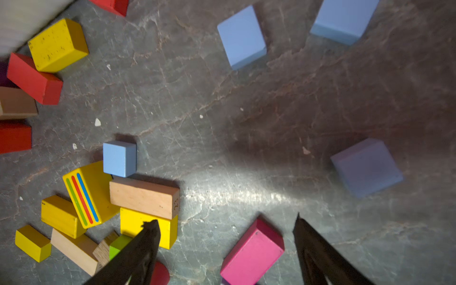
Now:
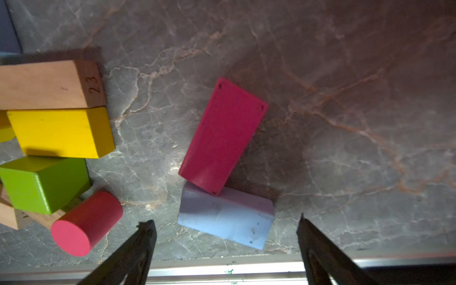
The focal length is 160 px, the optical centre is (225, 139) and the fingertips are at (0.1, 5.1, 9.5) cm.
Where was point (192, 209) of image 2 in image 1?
out of view
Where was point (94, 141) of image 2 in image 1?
[169, 239]
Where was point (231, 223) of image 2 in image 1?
out of view
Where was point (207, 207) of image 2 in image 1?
out of view
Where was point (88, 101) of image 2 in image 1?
[172, 215]
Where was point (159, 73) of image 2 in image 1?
[217, 204]
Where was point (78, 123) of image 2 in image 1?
[163, 227]
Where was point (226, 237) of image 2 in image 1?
out of view
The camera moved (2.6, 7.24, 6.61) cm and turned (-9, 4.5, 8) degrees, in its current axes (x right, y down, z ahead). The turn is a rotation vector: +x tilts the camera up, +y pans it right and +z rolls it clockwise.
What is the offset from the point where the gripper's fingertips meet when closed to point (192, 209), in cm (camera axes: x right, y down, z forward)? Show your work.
In image 1: out of view, so can't triangulate
Depth by eye: about 10.5 cm
Right of the camera: about -2.1 cm
Down from the camera: about 4.3 cm
From the fingertips = (right, down, depth) - fingertips = (-2.1, 4.3, 10.5) - (0.1, 5.1, 9.5) = (-2.2, -0.8, 1.0) cm
Between the fingers? maybe
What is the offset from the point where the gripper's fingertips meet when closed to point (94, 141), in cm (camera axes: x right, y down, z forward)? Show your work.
In image 1: (169, 239)
Lens distortion: small
Corrected for the turn = (169, 239) rotated by (9, -4.5, -8) degrees = (172, 216)
Shift in x = 172 - 94 = 78 px
Pixels from centre = 172 - 225 = -53 px
Depth = (focal length * move right - pixels from centre * move ahead) / shift = (160 * 2.6 - (-53) * 6.61) / 78 = (416 - (-350.33)) / 78 = 766.33 / 78 = 9.8 cm
Right of the camera = (x - centre x) * depth / focal length = (94 - 225) * 9.8 / 160 = -8.0 cm
Down from the camera = (y - centre y) * depth / focal length = (141 - 139) * 9.8 / 160 = 0.1 cm
From the fingertips = (right, down, depth) - fingertips = (-8.0, 0.1, 9.8) - (0.1, 5.1, 9.5) = (-8.1, -5.0, 0.3) cm
Between the fingers? no
